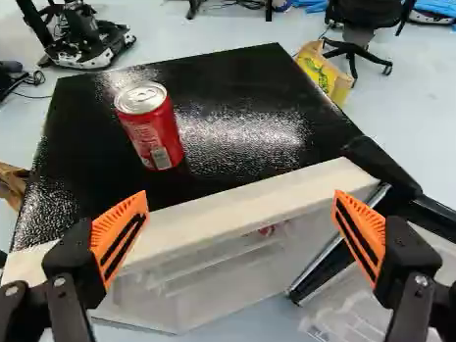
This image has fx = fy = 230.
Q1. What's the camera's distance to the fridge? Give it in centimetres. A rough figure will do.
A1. I'd say 44 cm.

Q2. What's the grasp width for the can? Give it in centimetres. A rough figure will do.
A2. Looks like 5 cm.

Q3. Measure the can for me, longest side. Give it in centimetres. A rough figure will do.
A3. around 11 cm

